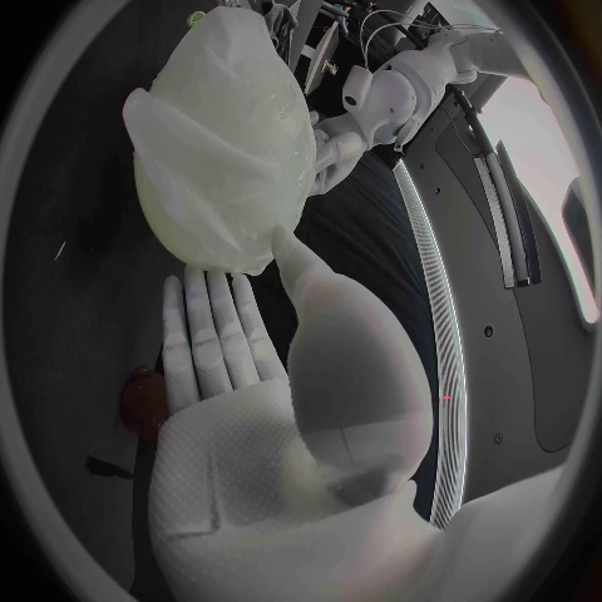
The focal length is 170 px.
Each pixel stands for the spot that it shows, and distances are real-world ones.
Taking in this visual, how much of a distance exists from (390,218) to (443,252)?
59.3 cm

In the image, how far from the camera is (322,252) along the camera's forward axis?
2.901ft

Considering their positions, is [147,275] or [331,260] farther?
[331,260]

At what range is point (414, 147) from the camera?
1.708 meters

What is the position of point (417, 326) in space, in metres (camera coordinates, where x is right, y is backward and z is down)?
(0.917, -1.090, 0.157)

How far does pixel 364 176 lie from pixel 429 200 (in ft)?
2.741

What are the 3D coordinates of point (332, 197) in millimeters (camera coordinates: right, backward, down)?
(257, -1084, -578)

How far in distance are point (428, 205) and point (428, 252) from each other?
1.672ft

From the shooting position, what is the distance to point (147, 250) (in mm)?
153

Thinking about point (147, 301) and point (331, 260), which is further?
point (331, 260)

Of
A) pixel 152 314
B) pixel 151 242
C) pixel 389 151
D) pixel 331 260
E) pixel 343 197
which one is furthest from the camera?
pixel 389 151

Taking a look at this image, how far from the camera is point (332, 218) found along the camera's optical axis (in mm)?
1009

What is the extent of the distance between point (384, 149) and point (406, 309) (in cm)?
211.5

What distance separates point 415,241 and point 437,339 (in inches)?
34.73

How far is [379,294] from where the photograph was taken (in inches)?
39.00

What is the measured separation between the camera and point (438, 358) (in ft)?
3.549

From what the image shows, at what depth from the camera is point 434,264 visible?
130.7 centimetres

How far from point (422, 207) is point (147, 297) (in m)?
2.320

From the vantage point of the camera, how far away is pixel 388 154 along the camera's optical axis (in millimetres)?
1981

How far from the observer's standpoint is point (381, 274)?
1063mm

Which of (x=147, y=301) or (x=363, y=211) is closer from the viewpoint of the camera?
(x=147, y=301)

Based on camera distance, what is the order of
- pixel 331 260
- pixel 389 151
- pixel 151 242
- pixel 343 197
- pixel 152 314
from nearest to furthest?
pixel 151 242
pixel 152 314
pixel 331 260
pixel 343 197
pixel 389 151

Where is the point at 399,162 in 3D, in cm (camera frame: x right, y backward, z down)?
(158.5, -198.2, -170.5)
